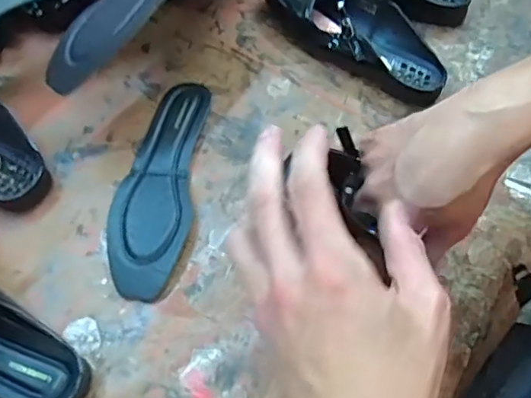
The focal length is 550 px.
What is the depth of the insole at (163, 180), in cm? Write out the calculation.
Endpoints: (195, 82), (124, 297)
Actual size ≈ 21.5 cm
Size in the image = √((195 − 124)² + (297 − 82)²) = 226 px
Distance = focal length × actual size ÷ size in the image = 550 × 21.5 ÷ 226 = 52.3 cm
